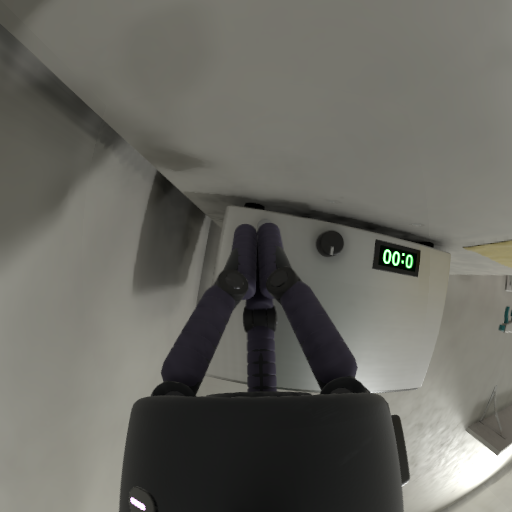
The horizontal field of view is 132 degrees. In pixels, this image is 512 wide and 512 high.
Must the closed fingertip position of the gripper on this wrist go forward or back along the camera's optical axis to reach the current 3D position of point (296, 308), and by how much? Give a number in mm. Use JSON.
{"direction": "back", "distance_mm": 53}

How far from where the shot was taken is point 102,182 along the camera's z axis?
0.145 metres

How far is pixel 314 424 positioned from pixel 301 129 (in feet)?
0.340

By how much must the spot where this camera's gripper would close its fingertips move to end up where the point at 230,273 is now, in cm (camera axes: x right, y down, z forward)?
(-1.2, 1.3, -3.8)

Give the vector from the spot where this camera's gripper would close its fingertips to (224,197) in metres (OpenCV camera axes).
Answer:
(-0.033, -0.055, 0.090)

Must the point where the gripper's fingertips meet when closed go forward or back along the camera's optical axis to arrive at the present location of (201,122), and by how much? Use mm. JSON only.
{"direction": "back", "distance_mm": 38}

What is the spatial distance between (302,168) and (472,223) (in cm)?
15.4

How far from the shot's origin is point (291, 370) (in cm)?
19.5

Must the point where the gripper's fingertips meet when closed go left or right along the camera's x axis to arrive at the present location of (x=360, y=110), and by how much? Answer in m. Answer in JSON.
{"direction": "right", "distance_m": 0.038}

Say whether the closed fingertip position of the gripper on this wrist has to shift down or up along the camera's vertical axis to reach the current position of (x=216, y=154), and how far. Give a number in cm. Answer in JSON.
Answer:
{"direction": "up", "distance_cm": 5.8}

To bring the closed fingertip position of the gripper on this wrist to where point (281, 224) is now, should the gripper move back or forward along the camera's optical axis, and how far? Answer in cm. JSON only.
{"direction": "forward", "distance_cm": 7.3}

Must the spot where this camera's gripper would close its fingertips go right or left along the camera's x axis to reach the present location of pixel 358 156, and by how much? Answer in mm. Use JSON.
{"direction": "right", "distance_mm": 51}

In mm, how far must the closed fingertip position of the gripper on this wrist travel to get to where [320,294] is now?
99

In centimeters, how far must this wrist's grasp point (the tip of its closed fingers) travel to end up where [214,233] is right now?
39.0

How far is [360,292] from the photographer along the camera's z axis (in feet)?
0.643

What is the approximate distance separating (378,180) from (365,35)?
0.096m

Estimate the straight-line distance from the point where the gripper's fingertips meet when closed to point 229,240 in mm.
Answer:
78

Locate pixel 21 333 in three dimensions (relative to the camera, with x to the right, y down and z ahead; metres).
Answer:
(-0.148, 0.049, 0.077)

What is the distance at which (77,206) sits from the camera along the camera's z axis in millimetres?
123

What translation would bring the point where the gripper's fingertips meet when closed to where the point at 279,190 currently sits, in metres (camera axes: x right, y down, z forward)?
(0.018, -0.048, 0.043)
